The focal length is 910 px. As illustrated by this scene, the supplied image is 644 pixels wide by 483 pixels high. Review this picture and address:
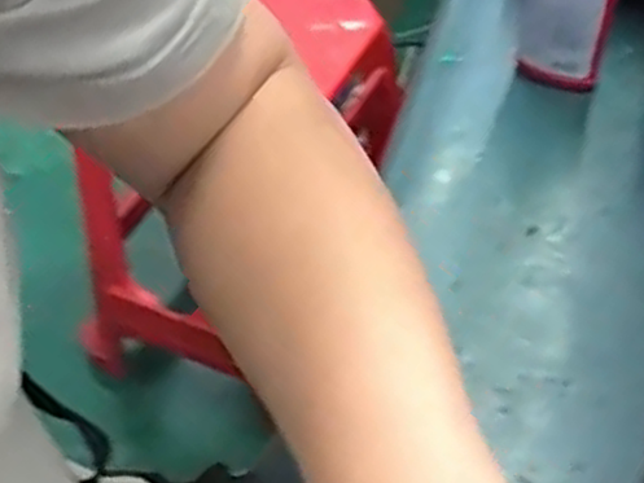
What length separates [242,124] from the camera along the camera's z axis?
1.098ft

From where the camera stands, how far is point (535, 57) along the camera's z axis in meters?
0.599

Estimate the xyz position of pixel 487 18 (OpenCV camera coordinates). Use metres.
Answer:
(0.115, -0.155, 0.624)

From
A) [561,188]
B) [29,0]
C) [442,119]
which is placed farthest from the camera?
[442,119]

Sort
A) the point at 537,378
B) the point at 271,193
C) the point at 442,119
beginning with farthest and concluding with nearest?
the point at 442,119 > the point at 537,378 > the point at 271,193

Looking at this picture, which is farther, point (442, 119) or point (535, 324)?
point (442, 119)

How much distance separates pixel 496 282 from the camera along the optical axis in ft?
1.635

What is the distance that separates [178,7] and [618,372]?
0.275m

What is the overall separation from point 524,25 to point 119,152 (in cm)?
33.3

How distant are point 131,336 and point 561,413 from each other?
0.916m

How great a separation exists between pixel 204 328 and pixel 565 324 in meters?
0.746

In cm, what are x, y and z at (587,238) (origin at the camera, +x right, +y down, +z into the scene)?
(15.0, -0.1, 50.7)

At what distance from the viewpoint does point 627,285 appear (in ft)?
1.542

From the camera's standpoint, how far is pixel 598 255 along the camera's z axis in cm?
49.3

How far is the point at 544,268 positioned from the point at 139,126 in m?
0.243

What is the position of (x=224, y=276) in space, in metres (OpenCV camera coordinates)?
(-0.036, 0.013, 0.347)

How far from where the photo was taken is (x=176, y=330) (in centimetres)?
118.6

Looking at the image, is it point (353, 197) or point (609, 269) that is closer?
point (353, 197)

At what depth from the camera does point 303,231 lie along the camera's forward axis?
0.332 meters

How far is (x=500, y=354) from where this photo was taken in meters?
0.460

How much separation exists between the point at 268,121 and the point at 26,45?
10.7 centimetres

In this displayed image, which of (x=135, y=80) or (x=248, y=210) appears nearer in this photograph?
(x=135, y=80)

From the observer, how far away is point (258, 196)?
1.103 ft
